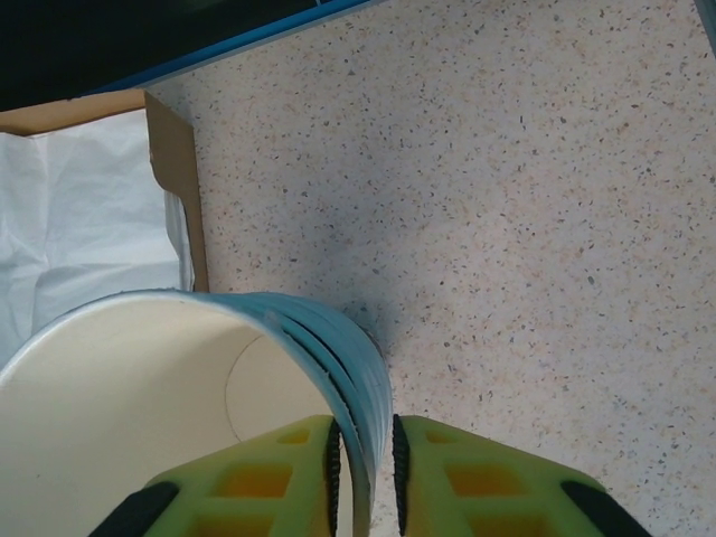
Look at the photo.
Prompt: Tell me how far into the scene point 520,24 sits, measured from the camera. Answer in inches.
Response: It's about 11.5 in away.

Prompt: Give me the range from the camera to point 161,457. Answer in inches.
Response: Maybe 5.6 in.

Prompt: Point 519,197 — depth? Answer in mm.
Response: Somewhere near 285 mm.

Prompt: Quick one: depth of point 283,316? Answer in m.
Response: Estimated at 0.106 m.

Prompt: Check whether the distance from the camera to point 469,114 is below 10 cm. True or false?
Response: False.

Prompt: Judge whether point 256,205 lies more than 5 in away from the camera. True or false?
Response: True.

